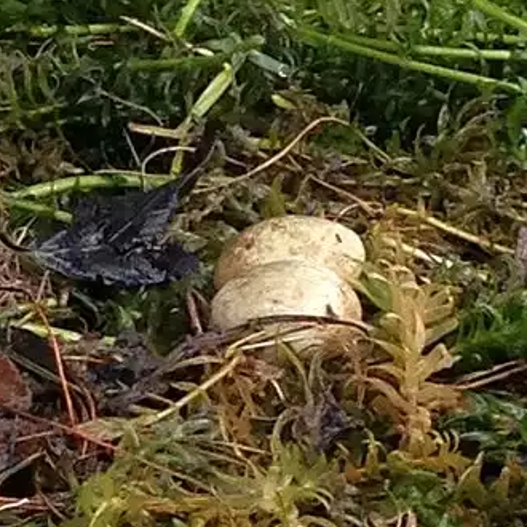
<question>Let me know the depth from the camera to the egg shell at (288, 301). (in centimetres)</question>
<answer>93.1 cm.</answer>
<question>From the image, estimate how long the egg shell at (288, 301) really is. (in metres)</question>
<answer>0.055 m.</answer>
